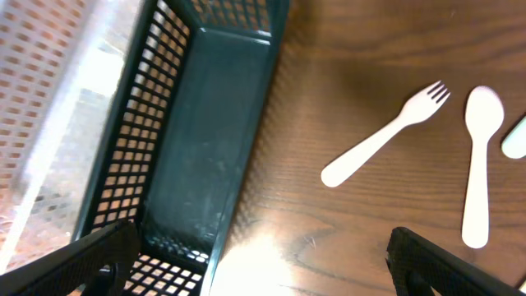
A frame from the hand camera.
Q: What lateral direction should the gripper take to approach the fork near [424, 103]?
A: right
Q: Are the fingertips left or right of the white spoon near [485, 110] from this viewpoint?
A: left
